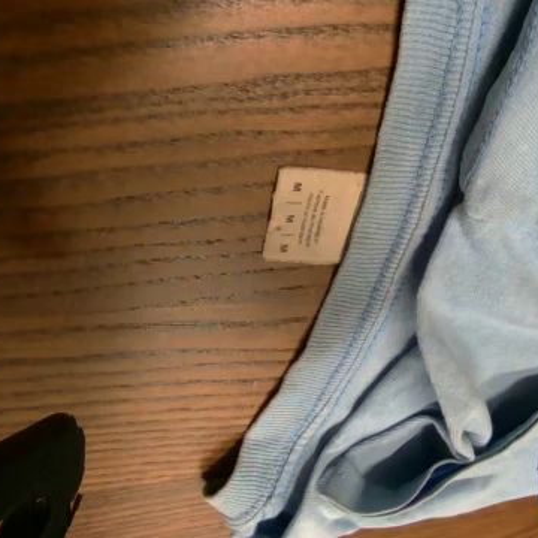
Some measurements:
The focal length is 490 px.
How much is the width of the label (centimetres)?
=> 2.2
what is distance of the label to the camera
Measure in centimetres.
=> 12.6
